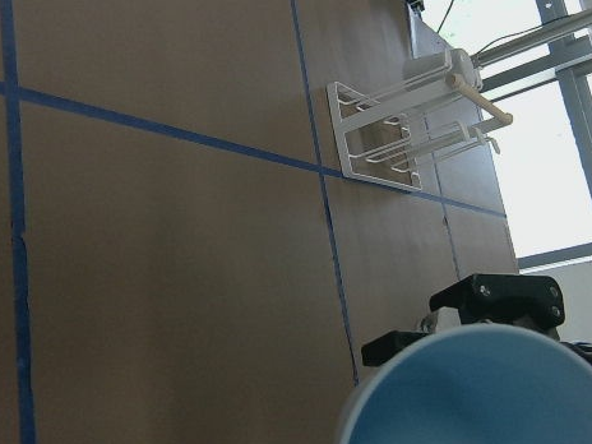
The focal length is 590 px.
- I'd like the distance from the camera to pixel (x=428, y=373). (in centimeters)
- 22.1cm
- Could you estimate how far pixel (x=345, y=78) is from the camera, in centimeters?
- 85.4cm
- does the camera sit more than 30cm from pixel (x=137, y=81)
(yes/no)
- yes
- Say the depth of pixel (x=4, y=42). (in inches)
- 16.4in
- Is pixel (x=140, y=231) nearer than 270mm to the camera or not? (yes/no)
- no
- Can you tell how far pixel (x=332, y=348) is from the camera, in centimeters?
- 65.9cm
